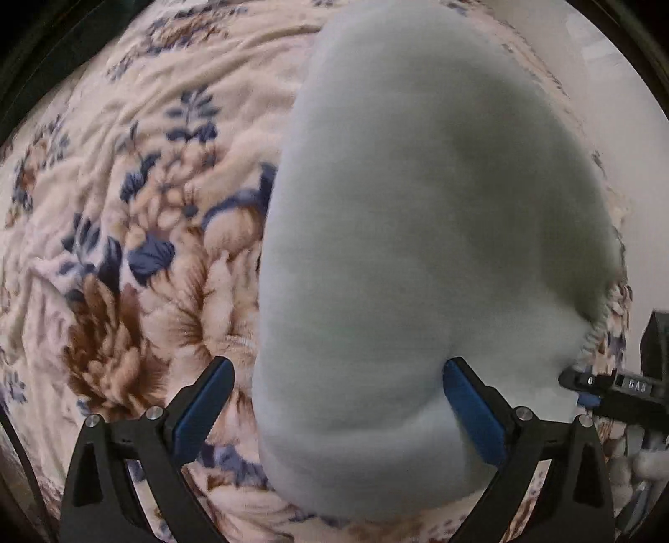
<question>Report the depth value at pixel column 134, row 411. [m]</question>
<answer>I'd estimate 0.156 m.</answer>
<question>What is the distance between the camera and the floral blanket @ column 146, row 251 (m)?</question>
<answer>That's 0.170 m.</answer>
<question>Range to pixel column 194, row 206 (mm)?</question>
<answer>I'd estimate 179 mm.</answer>
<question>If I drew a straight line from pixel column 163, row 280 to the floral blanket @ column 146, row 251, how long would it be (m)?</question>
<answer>Estimated: 0.032 m.</answer>
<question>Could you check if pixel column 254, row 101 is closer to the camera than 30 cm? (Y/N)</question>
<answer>Y</answer>
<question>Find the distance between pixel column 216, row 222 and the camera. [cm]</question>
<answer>Close to 18.0 cm.</answer>
